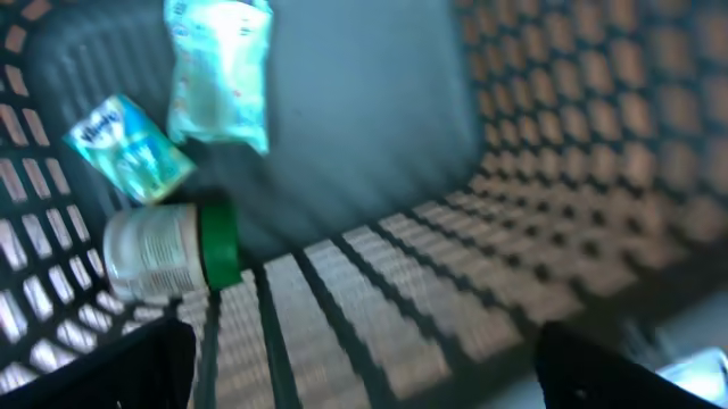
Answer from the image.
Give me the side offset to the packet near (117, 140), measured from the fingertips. Left 178 millimeters
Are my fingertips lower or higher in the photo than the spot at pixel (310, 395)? Higher
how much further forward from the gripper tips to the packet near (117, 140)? Approximately 186 millimeters
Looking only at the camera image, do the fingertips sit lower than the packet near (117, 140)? Yes
